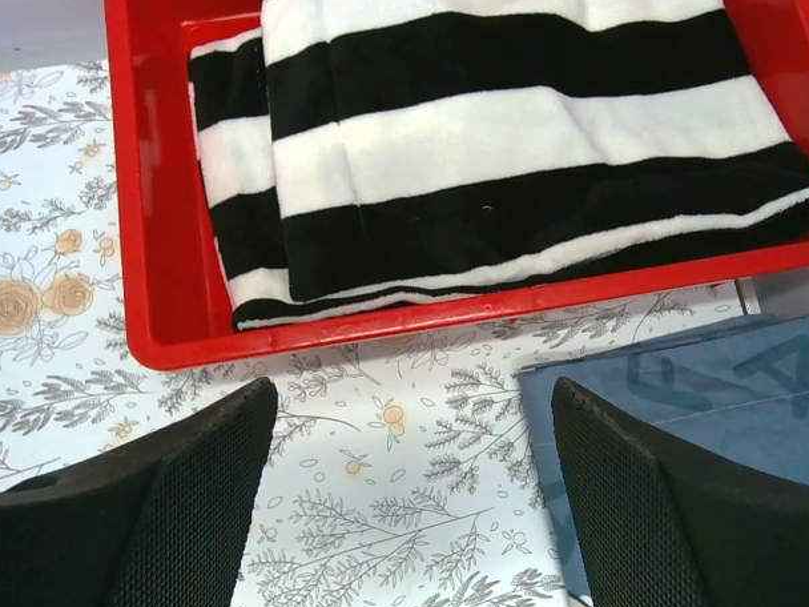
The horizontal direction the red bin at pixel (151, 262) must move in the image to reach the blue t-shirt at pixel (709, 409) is right.
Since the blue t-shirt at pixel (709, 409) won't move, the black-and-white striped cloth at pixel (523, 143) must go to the right in the image to meet it.
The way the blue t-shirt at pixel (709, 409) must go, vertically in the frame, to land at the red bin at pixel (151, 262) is up.
